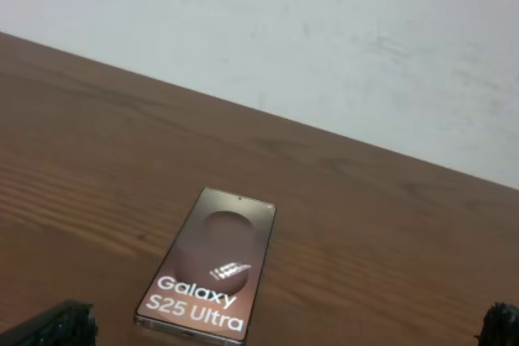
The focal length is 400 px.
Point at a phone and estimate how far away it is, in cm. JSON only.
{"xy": [198, 299], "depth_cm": 28.4}
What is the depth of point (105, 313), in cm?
26.6
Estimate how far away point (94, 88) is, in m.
0.512
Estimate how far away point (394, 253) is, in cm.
40.8
